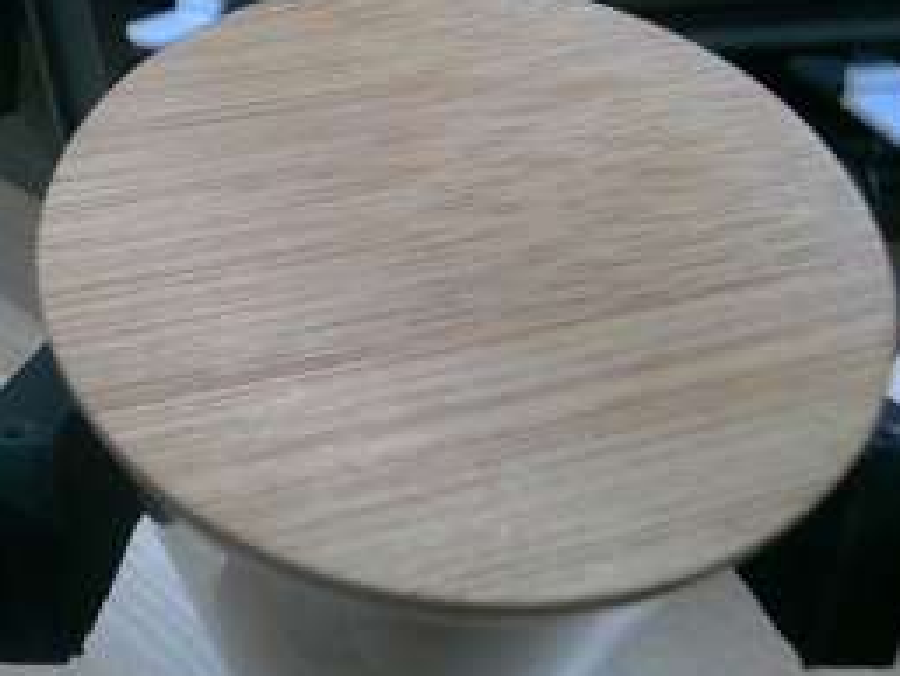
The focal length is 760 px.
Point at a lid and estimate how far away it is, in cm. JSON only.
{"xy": [464, 260], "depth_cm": 6.4}
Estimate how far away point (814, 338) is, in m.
0.060
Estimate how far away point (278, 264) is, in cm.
6.3
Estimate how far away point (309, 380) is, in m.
0.056
